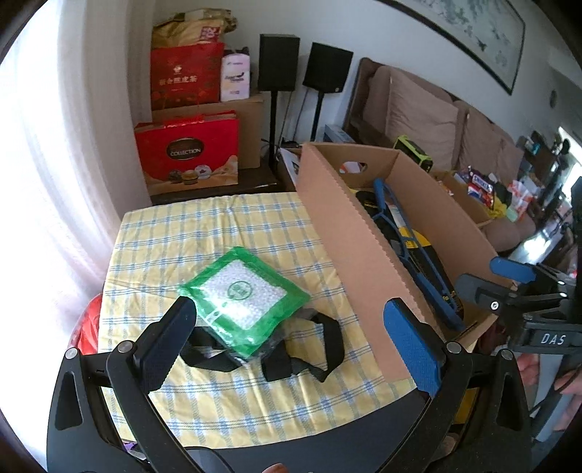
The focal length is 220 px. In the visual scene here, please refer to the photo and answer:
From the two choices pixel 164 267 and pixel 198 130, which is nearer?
pixel 164 267

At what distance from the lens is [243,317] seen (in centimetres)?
24.9

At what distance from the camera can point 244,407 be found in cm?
19.1

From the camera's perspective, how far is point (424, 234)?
16.19 inches

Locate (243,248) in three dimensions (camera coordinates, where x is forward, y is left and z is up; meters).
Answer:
(0.341, 0.070, -0.020)

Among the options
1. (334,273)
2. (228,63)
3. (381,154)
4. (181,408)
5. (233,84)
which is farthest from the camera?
(233,84)

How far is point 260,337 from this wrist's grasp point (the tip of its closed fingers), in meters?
0.131

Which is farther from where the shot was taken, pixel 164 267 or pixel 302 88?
pixel 302 88

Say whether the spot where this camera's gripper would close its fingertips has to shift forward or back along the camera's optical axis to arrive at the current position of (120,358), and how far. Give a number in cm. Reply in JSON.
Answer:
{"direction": "back", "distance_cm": 7.9}

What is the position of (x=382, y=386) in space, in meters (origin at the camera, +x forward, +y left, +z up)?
(0.217, -0.116, -0.190)

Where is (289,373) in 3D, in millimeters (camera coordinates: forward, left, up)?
(205, -1, -145)

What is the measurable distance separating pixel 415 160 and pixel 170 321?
749mm

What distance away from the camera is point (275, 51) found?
1.906 ft

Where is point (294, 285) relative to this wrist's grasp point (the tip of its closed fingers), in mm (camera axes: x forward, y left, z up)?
(171, -7, -33)

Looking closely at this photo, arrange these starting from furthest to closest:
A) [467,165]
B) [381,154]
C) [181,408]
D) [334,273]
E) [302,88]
[467,165]
[302,88]
[381,154]
[334,273]
[181,408]

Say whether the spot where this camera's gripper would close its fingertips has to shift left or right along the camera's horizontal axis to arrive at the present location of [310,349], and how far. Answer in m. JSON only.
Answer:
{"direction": "right", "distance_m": 0.027}

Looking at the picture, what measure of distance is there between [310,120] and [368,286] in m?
1.046

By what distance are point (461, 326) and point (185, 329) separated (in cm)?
33.4

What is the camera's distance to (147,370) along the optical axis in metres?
0.055

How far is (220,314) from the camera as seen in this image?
0.252 meters

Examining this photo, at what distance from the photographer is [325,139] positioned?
116.2 centimetres

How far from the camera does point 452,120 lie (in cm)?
89.7

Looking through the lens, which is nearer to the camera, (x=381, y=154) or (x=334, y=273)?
(x=334, y=273)

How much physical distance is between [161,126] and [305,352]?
64.5 centimetres

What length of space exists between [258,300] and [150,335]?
205mm

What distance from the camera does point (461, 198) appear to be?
0.866 meters

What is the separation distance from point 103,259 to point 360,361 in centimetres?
52.2
